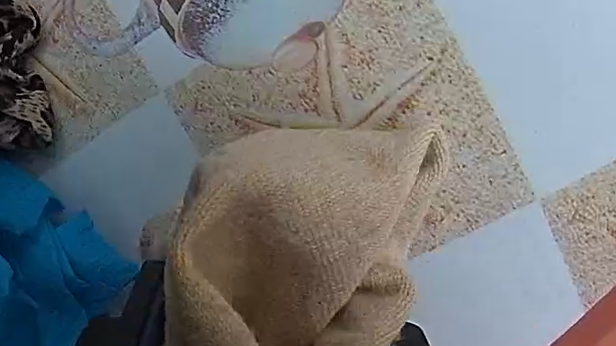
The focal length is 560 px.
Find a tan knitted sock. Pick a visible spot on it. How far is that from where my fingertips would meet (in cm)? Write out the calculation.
Where the fingertips would meet: pixel (257, 286), depth ≈ 12.9 cm
Tan knitted sock: pixel (289, 283), depth ≈ 9.1 cm
Ahead = object depth - fingertip depth = 9.1 - 12.9 = -3.8 cm
Right of the fingertips ≈ 0.5 cm
Down from the fingertips ≈ -1.1 cm
Distance = sqrt(ahead^2 + right^2 + down^2) = sqrt((-3.8)^2 + 0.5^2 + (-1.1)^2) = 4.0 cm
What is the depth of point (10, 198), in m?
0.13
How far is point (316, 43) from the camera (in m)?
0.12
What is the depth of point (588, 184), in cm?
10.4
